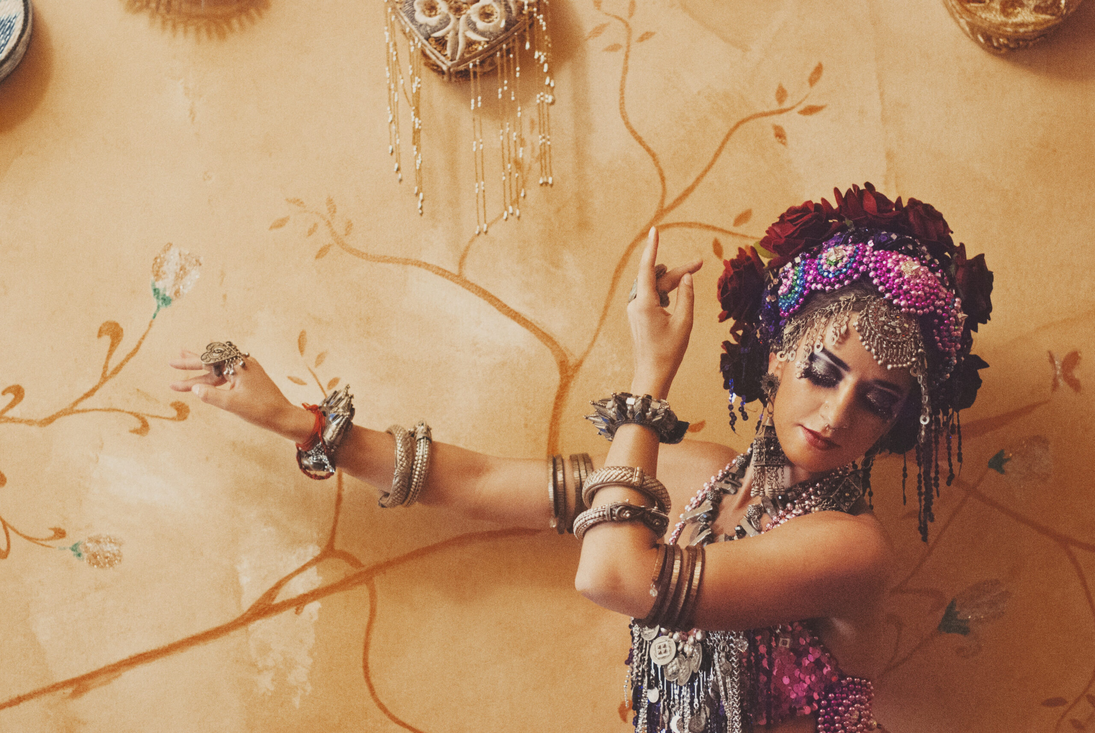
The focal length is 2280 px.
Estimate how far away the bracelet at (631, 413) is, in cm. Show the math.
Edges: (586, 417), (688, 422)
Real size ≈ 10.0 cm
Size in the image = √((688 - 586)² + (422 - 417)²) = 102 px
Depth = focal length · real size / size in the image = 2280 · 10.0 / 102 = 223.5 cm
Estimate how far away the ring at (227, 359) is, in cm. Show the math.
Edges: (208, 344), (241, 366)
Real size ≈ 4.0 cm
Size in the image = √((241 - 208)² + (366 - 344)²) = 40 px
Depth = focal length · real size / size in the image = 2280 · 4.0 / 40 = 228.0 cm
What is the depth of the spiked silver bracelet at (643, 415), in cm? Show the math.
Edges: (585, 417), (688, 422)
Real size ≈ 10.0 cm
Size in the image = √((688 - 585)² + (422 - 417)²) = 103 px
Depth = focal length · real size / size in the image = 2280 · 10.0 / 103 = 221.4 cm
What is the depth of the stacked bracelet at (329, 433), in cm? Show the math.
Edges: (347, 384), (321, 479)
Real size ≈ 10.0 cm
Size in the image = √((347 - 321)² + (479 - 384)²) = 98 px
Depth = focal length · real size / size in the image = 2280 · 10.0 / 98 = 232.7 cm
